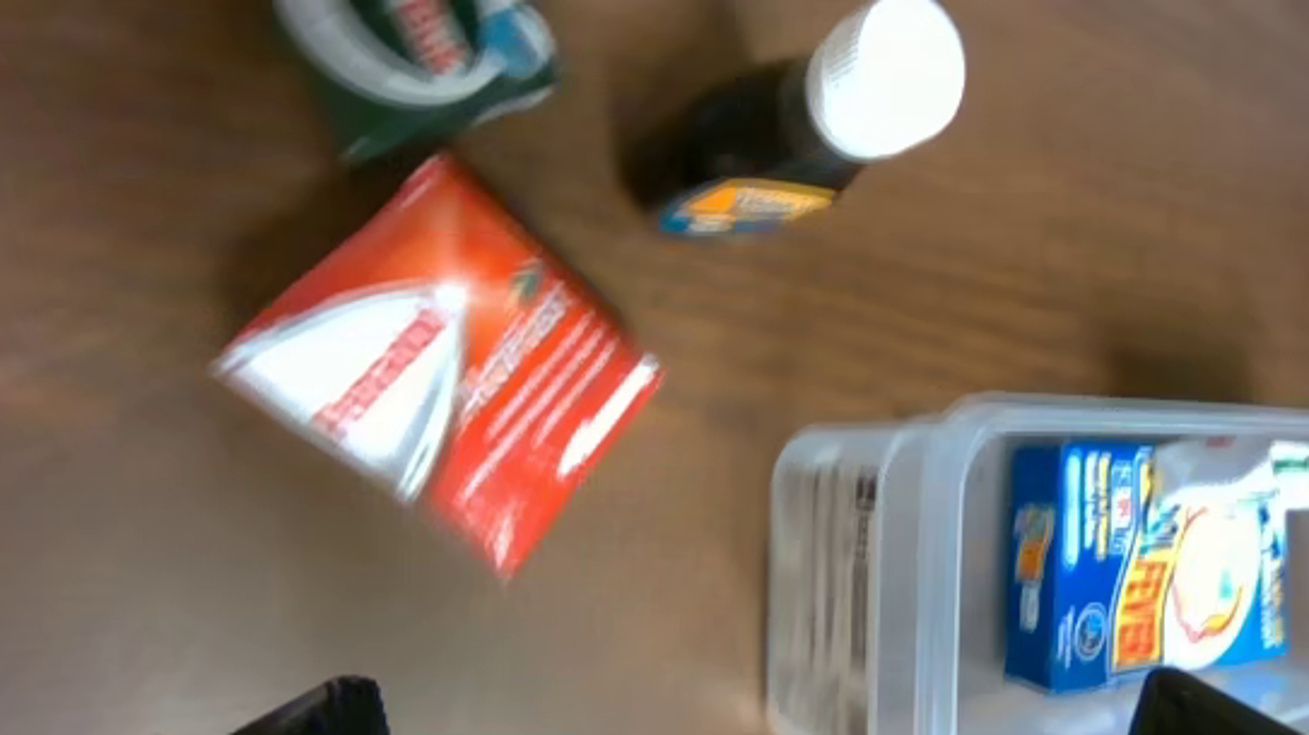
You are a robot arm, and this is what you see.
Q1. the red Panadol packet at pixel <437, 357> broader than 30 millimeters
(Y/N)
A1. Y.

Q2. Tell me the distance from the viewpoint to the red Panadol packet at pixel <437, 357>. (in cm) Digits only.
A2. 19

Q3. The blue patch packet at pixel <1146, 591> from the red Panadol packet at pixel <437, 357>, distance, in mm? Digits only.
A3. 298

